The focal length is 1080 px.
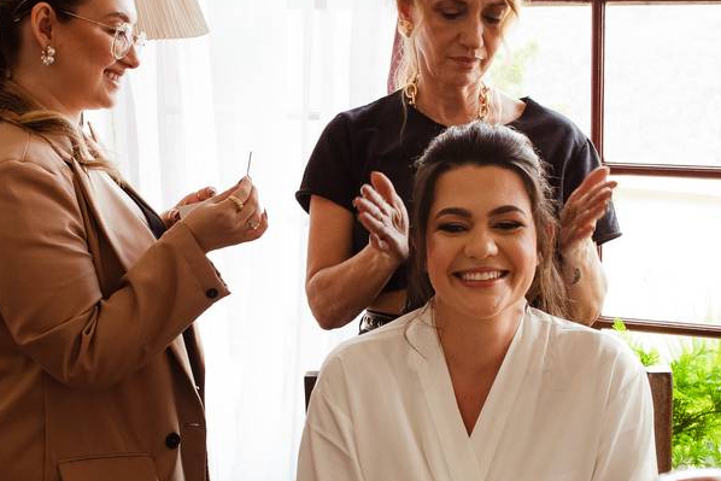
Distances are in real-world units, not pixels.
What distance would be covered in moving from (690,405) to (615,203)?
1.84 feet

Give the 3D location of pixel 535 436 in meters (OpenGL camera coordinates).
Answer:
(0.31, -0.34, -1.87)

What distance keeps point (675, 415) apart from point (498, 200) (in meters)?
0.94

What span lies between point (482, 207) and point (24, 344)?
0.81m

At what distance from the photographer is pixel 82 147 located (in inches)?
70.4

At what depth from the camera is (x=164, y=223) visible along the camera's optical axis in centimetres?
201

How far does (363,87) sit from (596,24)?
0.62 meters

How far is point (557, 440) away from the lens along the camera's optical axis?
185 centimetres

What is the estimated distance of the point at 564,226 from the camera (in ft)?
6.85

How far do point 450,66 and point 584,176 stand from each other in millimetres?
364

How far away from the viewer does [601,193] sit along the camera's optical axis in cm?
204

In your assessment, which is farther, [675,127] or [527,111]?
[675,127]

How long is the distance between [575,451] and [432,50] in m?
0.86

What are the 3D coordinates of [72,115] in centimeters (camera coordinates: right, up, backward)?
(-48, 21, -185)

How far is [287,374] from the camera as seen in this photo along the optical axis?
276 centimetres

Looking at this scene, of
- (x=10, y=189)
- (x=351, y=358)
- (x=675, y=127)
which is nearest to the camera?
(x=10, y=189)

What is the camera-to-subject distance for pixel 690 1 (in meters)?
2.64

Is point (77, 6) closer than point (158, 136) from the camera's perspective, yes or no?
Yes

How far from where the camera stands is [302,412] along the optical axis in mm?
2767

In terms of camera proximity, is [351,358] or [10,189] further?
[351,358]

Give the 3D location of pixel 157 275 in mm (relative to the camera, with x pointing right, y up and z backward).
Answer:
(-315, -55, -1689)

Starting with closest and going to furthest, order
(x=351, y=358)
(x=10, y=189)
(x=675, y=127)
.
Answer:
(x=10, y=189)
(x=351, y=358)
(x=675, y=127)

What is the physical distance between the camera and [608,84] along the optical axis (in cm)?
277
